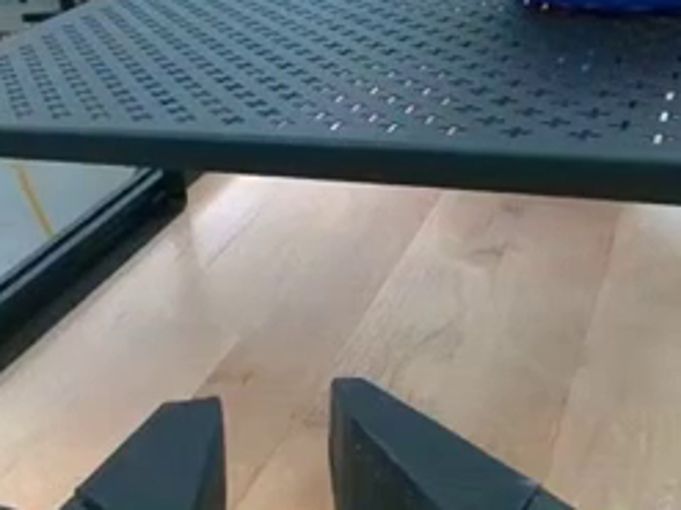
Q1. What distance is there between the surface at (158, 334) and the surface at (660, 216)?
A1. About 25.5 cm.

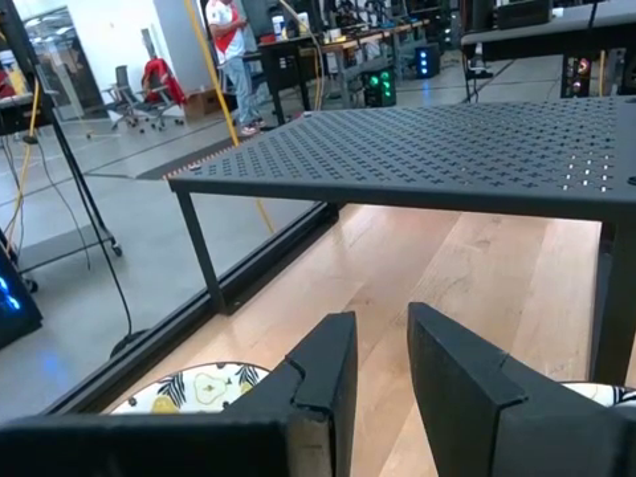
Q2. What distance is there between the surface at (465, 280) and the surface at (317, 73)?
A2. About 315.7 cm.

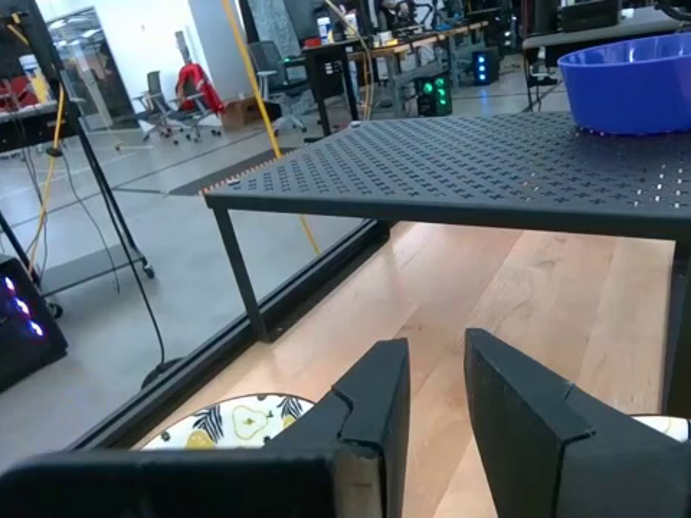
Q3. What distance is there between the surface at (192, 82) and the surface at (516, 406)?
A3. About 435.1 cm.

